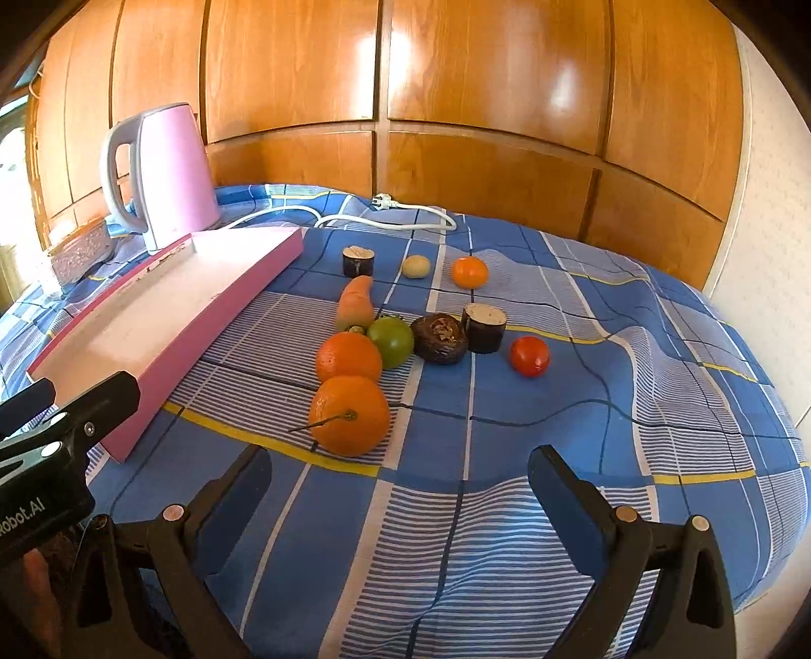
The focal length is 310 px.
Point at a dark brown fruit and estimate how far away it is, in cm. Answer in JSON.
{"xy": [440, 338], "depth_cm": 20.4}
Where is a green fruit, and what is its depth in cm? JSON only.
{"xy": [392, 341], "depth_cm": 19.5}
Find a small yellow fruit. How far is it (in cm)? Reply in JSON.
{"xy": [417, 266], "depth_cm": 30.5}
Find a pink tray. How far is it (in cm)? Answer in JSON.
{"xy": [223, 309], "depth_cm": 21.5}
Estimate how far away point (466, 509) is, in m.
0.13
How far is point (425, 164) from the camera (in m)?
0.46
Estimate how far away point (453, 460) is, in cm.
15.4
